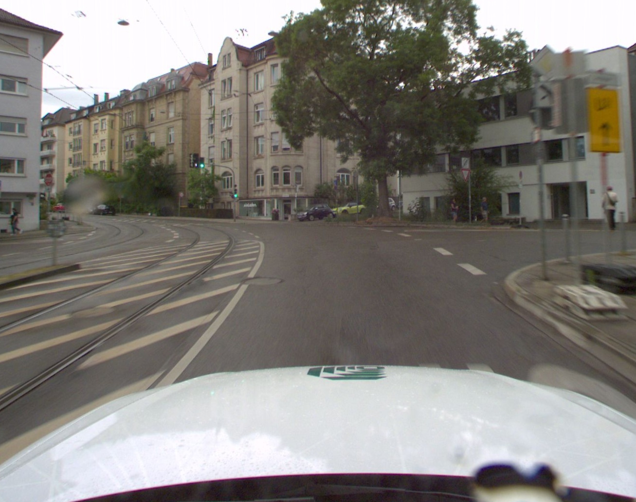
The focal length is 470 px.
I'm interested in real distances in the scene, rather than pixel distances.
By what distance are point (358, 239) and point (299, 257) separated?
193 inches

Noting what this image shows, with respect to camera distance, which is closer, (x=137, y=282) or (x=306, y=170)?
(x=137, y=282)

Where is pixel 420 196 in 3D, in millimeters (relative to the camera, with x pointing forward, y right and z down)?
(35962, 7955, -4250)

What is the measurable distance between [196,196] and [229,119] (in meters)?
9.71

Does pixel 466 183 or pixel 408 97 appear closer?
pixel 408 97

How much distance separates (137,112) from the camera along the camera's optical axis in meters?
71.3

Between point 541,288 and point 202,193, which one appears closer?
point 541,288

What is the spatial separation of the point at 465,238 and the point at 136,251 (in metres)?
10.9

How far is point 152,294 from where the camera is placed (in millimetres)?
8011

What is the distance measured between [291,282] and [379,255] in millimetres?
4093

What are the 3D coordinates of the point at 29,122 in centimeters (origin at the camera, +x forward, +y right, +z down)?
(3314, -2015, -896)

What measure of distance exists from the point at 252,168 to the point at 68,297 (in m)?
46.7

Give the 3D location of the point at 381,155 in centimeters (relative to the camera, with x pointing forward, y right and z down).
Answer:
(2702, 377, -552)

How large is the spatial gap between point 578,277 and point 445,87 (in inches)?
935

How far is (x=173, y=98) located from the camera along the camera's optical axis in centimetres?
6569

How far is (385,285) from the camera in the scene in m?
8.12

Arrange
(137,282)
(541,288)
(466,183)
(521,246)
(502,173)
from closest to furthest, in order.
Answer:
1. (541,288)
2. (137,282)
3. (521,246)
4. (466,183)
5. (502,173)

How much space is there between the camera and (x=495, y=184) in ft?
102

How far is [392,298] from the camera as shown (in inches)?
277

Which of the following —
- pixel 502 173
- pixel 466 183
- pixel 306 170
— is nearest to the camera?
pixel 466 183

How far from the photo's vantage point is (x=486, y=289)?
24.6 ft

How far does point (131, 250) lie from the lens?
17.0 metres

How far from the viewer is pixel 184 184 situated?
65558mm
